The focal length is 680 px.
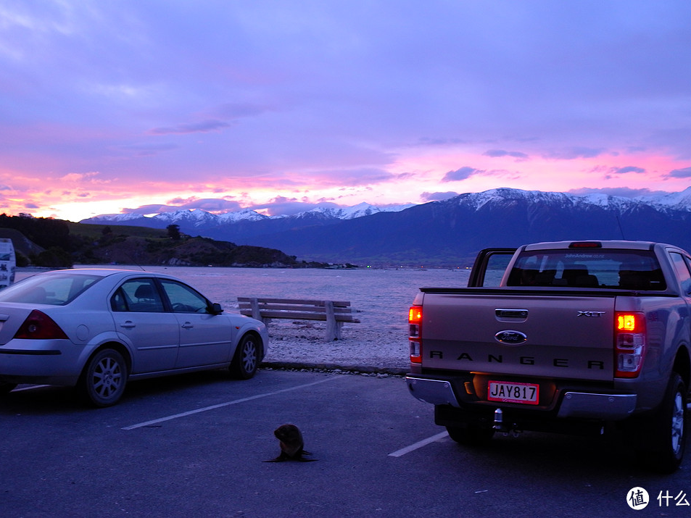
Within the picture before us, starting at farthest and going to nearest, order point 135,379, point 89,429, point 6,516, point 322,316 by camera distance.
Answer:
1. point 322,316
2. point 135,379
3. point 89,429
4. point 6,516

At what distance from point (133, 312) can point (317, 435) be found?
2791mm

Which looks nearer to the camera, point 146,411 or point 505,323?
point 505,323

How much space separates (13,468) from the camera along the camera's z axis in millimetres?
5165

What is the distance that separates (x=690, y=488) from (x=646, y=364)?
1.01 metres

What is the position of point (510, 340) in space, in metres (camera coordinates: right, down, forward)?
(1.23, 0.61, 5.04)

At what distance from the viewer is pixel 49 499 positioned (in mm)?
4502

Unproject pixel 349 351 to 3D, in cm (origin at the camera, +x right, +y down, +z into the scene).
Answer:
(7, 181, 1322)

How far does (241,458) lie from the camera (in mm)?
5509

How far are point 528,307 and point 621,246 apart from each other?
6.81 ft

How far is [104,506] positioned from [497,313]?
3.03 metres

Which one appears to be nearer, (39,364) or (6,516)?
(6,516)

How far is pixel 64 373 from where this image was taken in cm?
690

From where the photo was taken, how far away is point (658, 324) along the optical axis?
485 cm

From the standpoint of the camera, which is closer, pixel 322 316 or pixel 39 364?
pixel 39 364

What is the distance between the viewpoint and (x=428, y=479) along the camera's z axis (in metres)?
5.03

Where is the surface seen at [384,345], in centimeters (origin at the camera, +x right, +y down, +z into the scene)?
(83, 185, 1443)

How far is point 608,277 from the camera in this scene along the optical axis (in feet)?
21.7

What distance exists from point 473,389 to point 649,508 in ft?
4.69

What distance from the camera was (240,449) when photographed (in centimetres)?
580

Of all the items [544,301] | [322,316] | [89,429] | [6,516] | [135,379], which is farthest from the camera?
[322,316]

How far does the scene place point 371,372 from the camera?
1019cm

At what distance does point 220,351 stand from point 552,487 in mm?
5254
